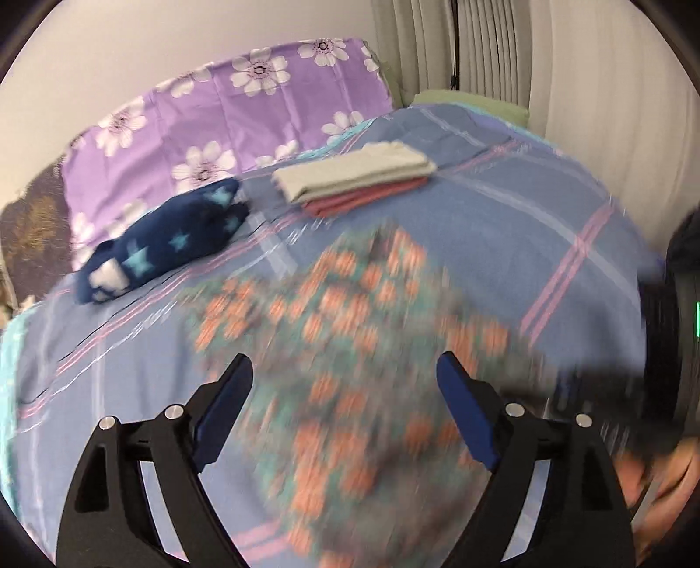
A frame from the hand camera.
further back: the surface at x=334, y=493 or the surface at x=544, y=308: the surface at x=544, y=308
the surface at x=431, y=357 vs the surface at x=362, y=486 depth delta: 6 centimeters
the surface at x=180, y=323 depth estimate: 27 centimeters
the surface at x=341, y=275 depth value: 28 centimeters
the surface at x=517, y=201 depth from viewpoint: 33 centimeters
